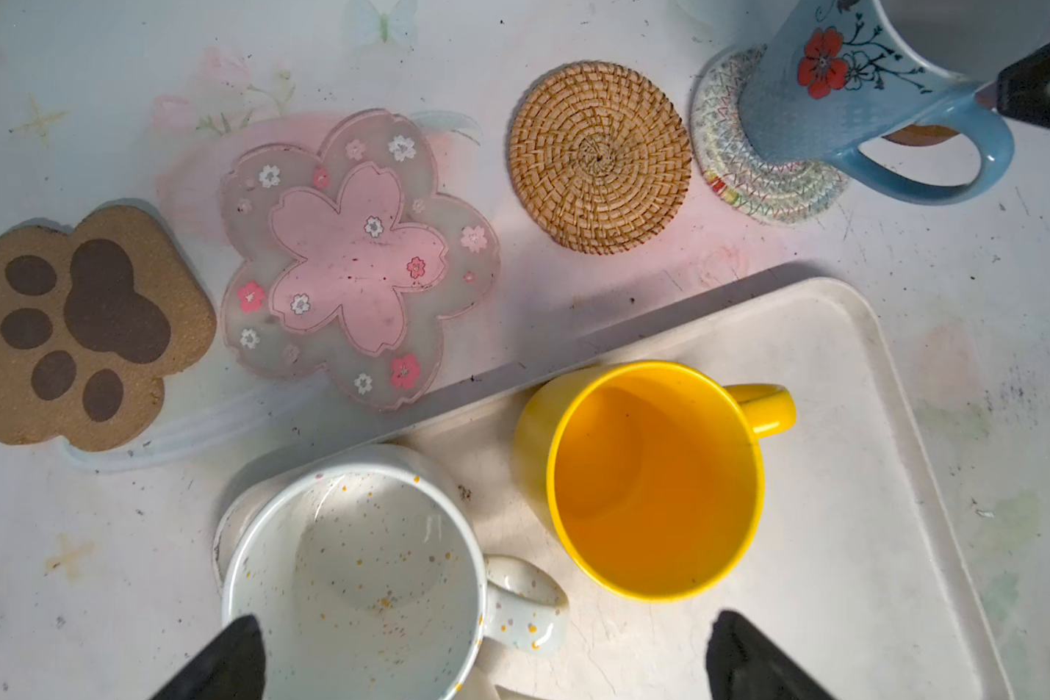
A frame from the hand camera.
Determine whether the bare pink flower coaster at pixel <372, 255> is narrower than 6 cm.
No.

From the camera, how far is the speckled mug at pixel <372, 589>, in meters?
Roughly 0.253 m.

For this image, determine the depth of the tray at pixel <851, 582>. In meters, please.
Roughly 0.280 m.

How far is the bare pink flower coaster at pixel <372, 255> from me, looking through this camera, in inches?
Roughly 10.8 in.

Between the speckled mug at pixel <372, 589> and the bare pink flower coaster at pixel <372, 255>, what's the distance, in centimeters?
Roughly 16.3 cm.

